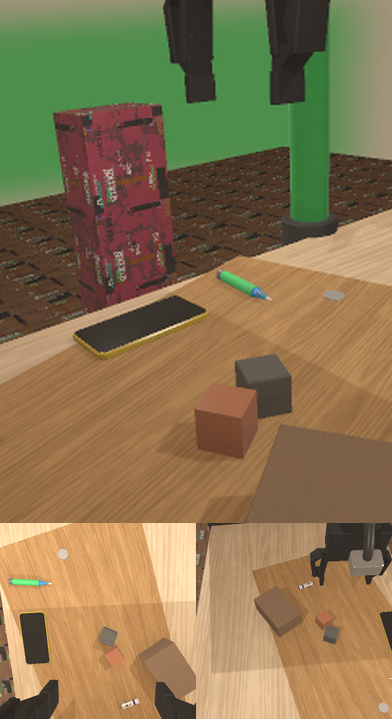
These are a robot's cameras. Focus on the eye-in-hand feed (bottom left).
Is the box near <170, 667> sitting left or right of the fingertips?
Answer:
In this image, the box near <170, 667> sits on the gripper's right.
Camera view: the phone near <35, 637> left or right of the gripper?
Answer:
Aligning the TCP with the phone near <35, 637> requires a shift to the left.
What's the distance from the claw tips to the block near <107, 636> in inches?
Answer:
The block near <107, 636> sits 8.4 inches from the gripper's fingertips.
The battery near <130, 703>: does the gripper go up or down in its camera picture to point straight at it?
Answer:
To point straight at the battery near <130, 703>, the robot's hand shifts in its camera picture down.
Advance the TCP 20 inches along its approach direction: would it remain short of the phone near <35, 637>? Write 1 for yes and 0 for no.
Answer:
0
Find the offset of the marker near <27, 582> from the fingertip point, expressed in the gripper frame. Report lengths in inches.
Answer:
My fingers reach the marker near <27, 582> once I move 7.8 inches left, 5.7 inches up and 9.0 inches forward.
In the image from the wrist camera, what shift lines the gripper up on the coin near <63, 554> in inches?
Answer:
For a straight-on approach to the coin near <63, 554>, shift the end effector 4.4 inches left and 8.5 inches up.
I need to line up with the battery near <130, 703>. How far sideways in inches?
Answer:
The TCP must translate sideways to align with the battery near <130, 703>, by 2.6 inches right.
